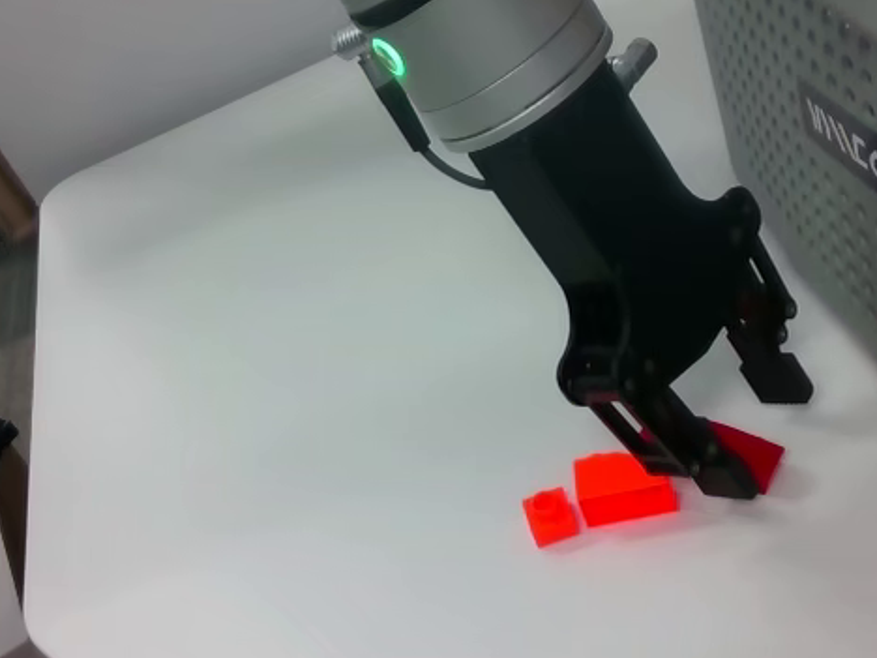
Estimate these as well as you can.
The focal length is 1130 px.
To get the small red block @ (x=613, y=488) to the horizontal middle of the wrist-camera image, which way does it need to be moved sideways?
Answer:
Left
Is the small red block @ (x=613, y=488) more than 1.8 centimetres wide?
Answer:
Yes
